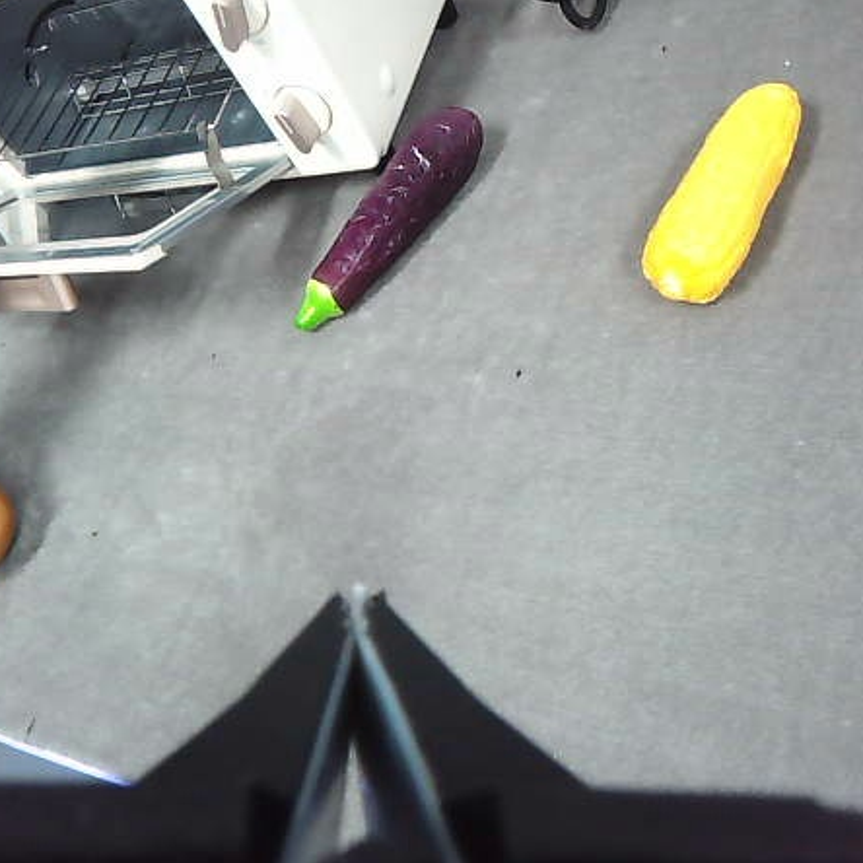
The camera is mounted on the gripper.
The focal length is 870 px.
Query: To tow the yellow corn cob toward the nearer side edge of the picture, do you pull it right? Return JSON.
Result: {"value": "yes"}
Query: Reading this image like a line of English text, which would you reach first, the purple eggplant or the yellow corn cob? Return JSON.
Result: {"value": "the purple eggplant"}
